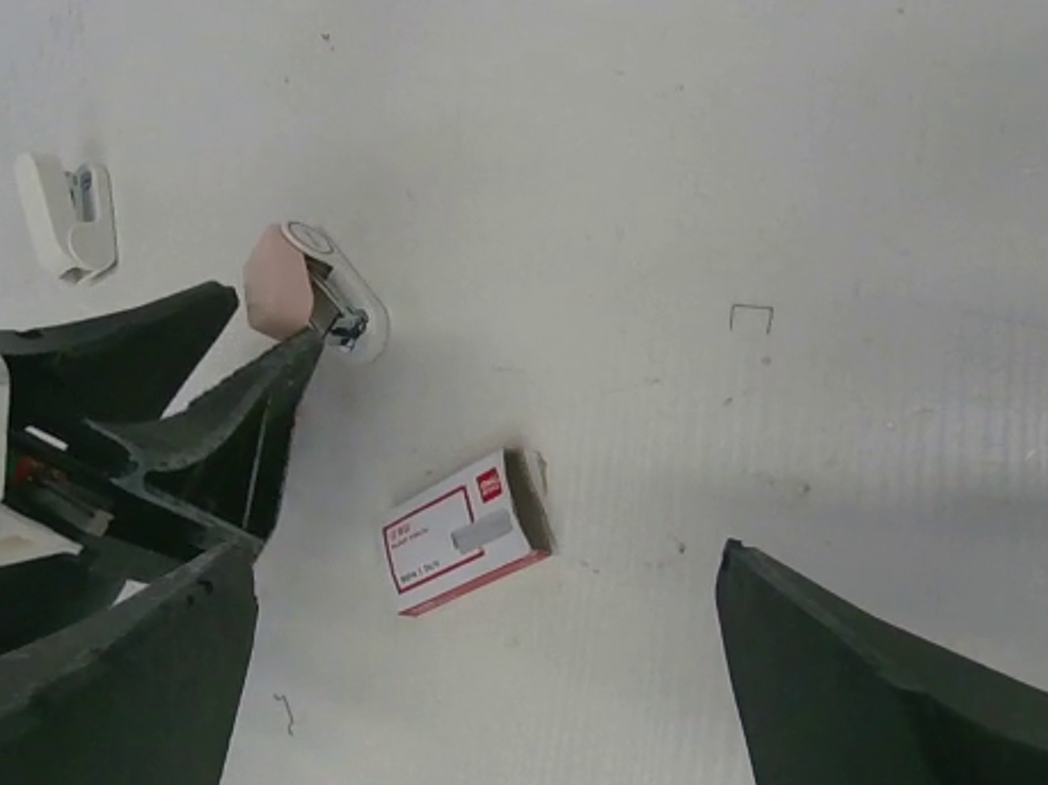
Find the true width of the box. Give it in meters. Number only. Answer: 0.040
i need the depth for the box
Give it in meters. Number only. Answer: 0.309
